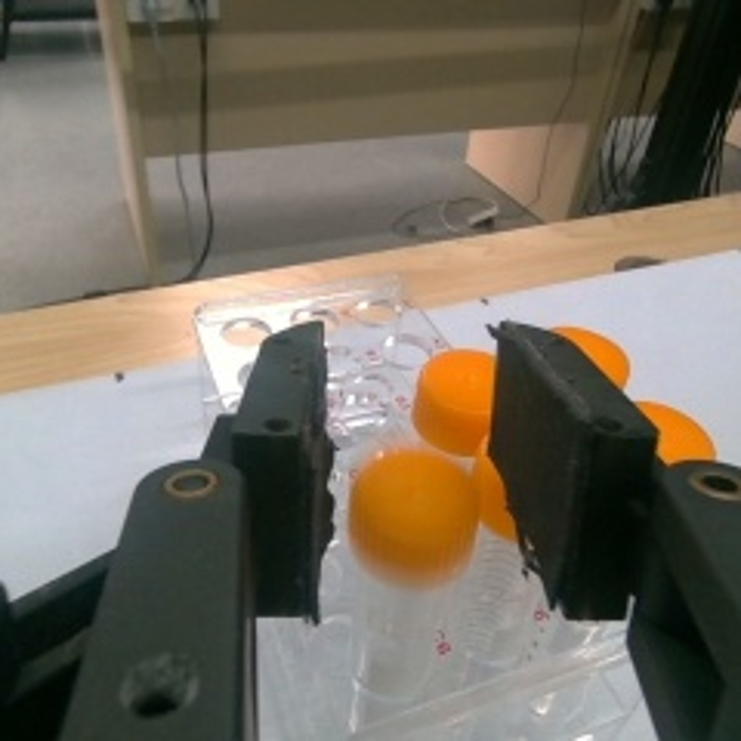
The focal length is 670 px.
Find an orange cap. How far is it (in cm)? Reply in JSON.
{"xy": [412, 517], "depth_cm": 9.7}
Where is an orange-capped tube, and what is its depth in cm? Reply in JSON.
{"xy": [686, 443], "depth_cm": 10.6}
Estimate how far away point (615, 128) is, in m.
1.696
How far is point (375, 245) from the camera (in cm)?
181.5
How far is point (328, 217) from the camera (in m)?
1.947
